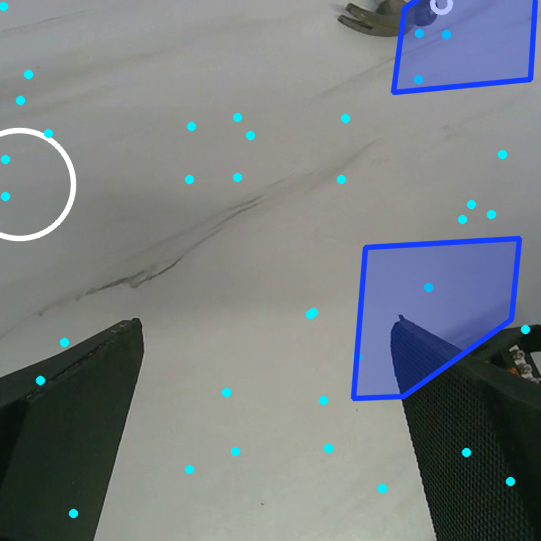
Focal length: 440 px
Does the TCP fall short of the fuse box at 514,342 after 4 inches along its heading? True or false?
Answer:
false
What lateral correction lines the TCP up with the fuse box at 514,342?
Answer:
6.6 inches right.
